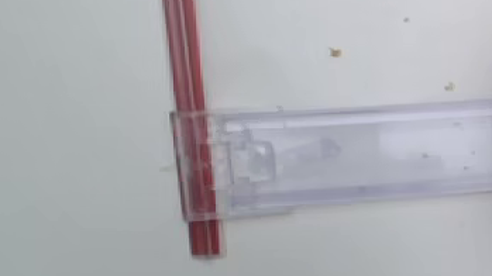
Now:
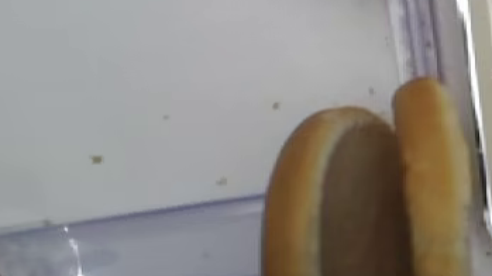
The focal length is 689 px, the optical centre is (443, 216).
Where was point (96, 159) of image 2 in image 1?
[335, 53]
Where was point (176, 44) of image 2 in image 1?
out of view
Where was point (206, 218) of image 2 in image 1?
[430, 120]
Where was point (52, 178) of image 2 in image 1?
[292, 65]
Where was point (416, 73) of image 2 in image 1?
out of view
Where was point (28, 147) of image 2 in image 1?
[274, 32]
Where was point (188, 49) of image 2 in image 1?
out of view
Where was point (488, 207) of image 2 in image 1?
out of view
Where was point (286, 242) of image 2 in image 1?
out of view
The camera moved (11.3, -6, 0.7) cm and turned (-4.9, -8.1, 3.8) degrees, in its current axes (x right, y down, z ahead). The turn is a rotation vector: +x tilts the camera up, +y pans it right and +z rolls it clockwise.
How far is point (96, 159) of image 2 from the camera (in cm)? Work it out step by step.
Match in image 1: (335, 53)
Lens distortion: small
Without the rotation = (335, 53) rotated by (4.9, 8.1, -3.8) degrees = (419, -4)
Disparity in x = 419 − 96 = 323 px
Pixels from centre = 419 − 443 = -24 px
Depth = (focal length × move right − pixels from centre × move ahead) ÷ disparity = (689 × 11.3 − (-24) × 0.7) ÷ 323 = (7785.7 − (-16.8)) ÷ 323 = 7802.5 ÷ 323 = 24.2 cm
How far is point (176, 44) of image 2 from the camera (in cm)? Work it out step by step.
Match in image 1: out of view, so can't triangulate
Estimated depth ≈ 23.3 cm
